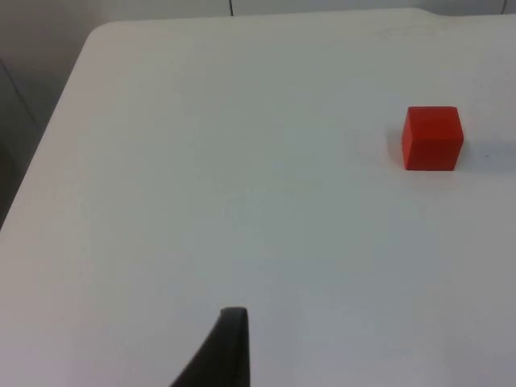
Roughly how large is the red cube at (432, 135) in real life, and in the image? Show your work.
Physical span ≈ 6.6 cm
Edge pixels: (432, 106), (432, 170)
Apparent span = 170 − 106 = 64 px
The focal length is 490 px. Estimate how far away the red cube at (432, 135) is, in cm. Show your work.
Depth = focal length × physical span ÷ apparent span = 490 × 6.6 ÷ 64 = 50.5 cm
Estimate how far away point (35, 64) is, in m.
0.83
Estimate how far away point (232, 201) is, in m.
0.52
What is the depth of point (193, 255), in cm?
47.5
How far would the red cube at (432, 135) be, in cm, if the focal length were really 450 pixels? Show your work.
Depth = focal length × physical span ÷ apparent span = 450 × 6.6 ÷ 64 = 46.4 cm
